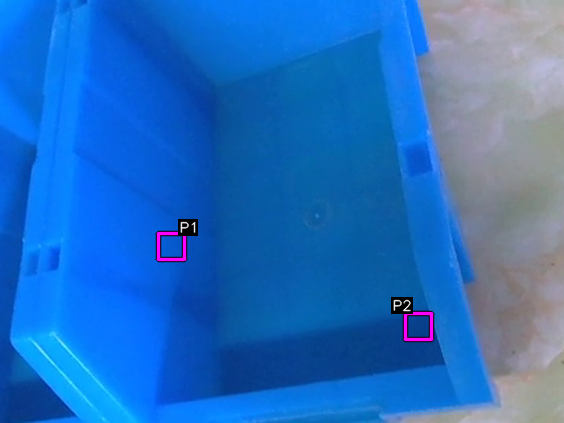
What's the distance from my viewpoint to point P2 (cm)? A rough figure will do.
25cm

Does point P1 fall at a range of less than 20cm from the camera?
no

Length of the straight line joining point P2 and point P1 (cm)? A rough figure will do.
13cm

